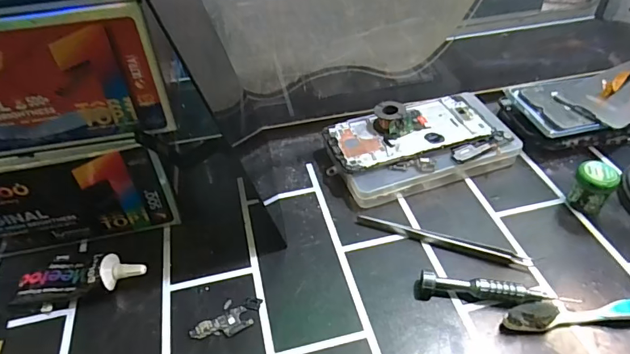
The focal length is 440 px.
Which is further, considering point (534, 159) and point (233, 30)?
point (534, 159)

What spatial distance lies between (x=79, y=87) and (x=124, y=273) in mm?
141

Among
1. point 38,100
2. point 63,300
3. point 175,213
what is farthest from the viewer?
point 175,213

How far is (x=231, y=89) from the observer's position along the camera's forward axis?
423mm

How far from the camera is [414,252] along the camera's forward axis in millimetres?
362

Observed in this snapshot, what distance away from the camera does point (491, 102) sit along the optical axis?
0.490m

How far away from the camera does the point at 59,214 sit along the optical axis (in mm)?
354

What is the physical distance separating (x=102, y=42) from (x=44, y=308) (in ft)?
0.666

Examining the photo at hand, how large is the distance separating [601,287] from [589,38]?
0.312m

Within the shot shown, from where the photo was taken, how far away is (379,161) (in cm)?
40.2

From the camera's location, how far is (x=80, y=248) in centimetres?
38.0

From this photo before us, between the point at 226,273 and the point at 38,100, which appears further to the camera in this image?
the point at 226,273

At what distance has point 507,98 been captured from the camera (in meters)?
0.465

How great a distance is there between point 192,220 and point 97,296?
9.6 centimetres

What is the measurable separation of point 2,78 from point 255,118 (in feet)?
0.898

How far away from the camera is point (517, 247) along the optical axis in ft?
1.189

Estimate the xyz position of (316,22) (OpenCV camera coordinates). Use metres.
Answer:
(0.002, -0.144, 0.412)

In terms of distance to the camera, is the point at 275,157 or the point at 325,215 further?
the point at 275,157

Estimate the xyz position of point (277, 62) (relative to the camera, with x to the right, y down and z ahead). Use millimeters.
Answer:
(-37, -111, 428)

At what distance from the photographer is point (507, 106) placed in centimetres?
46.8

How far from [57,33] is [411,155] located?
290 millimetres

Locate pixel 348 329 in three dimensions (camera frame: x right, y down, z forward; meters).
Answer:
(0.024, 0.110, 0.317)

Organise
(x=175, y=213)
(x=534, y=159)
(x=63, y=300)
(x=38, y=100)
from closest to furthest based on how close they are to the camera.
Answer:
(x=38, y=100)
(x=63, y=300)
(x=175, y=213)
(x=534, y=159)
